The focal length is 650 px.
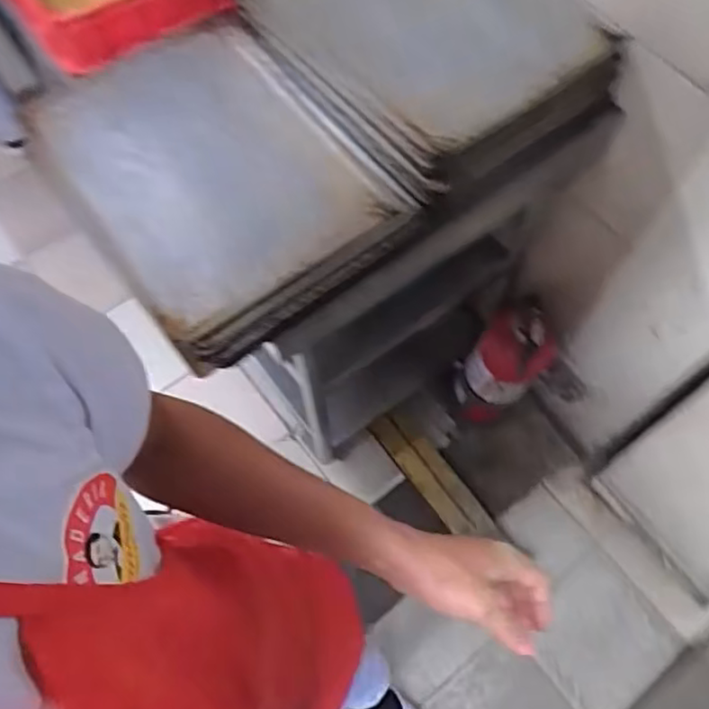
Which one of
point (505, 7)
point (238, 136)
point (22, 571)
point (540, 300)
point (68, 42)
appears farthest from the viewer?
point (540, 300)

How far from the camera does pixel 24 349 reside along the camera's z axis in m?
0.262

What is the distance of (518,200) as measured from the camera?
898 mm

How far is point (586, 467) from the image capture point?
151.4 cm

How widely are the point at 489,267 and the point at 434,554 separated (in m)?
0.872

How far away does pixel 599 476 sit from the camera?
1449 millimetres

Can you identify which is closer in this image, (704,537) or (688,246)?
(688,246)

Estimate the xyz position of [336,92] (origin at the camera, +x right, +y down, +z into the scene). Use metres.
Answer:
(-0.024, -0.362, 0.901)

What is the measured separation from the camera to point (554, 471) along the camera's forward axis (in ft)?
5.102

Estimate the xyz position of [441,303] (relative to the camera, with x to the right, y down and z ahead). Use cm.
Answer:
(16.8, -9.8, 125.7)

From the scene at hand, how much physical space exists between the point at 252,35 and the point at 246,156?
27.4 centimetres

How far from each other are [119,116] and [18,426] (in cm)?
76.2

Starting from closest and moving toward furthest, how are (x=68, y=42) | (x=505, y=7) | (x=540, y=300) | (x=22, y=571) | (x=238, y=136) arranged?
1. (x=22, y=571)
2. (x=238, y=136)
3. (x=68, y=42)
4. (x=505, y=7)
5. (x=540, y=300)

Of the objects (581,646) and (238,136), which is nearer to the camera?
(238,136)

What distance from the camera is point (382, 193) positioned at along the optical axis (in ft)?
2.766

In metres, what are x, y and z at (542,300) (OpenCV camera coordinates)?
(0.367, -0.106, 1.266)

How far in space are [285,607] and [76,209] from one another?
0.635m

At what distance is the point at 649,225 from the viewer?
41.57 inches

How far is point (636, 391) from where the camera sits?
1290 millimetres

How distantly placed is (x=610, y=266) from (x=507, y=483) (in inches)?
26.10

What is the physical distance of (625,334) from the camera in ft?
4.009

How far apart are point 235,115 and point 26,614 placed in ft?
2.517

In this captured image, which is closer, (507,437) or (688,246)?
(688,246)
